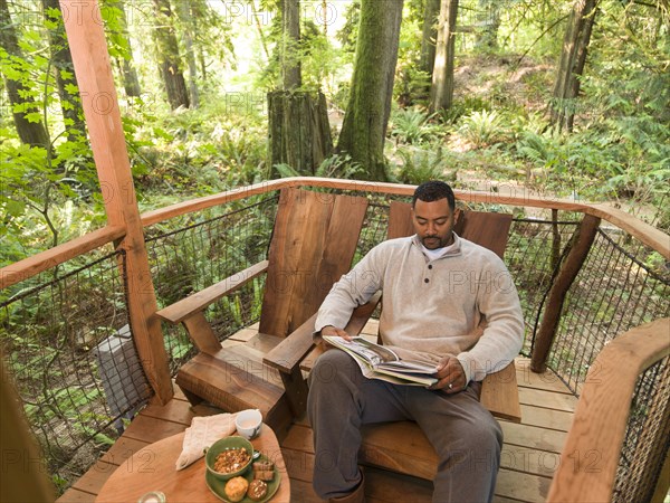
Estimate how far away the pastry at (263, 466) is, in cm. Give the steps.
Edge pixels: (252, 465), (274, 465)
Real size ≈ 7.6 cm
Size in pixels = 274 − 252 = 22 px
Focal length ≈ 440 px
Distance from the camera = focal length × real size / size in pixels = 440 × 7.6 / 22 = 152.0 cm
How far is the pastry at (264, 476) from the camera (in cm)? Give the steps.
Edge pixels: (253, 476), (275, 476)
Real size ≈ 7.3 cm
Size in pixels = 275 − 253 = 22 px
Distance from the camera = focal length × real size / size in pixels = 440 × 7.3 / 22 = 146.0 cm
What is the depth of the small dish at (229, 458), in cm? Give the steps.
Edge pixels: (204, 458), (252, 458)
Real size ≈ 17.2 cm
Size in pixels = 252 − 204 = 48 px
Distance from the camera = focal length × real size / size in pixels = 440 × 17.2 / 48 = 157.7 cm
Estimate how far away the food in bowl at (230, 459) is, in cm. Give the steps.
Edge pixels: (213, 465), (252, 455)
Real size ≈ 13.9 cm
Size in pixels = √((252 − 213)² + (465 − 455)²) = 40 px
Distance from the camera = focal length × real size / size in pixels = 440 × 13.9 / 40 = 152.9 cm
